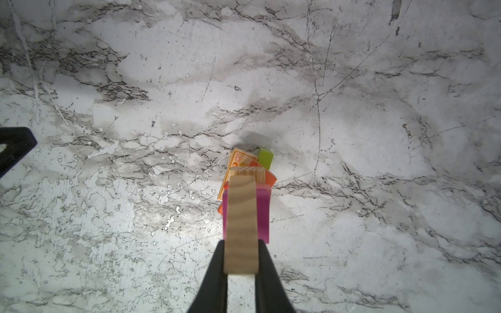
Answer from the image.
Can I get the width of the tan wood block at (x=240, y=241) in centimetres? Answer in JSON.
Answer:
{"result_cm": 1.4}
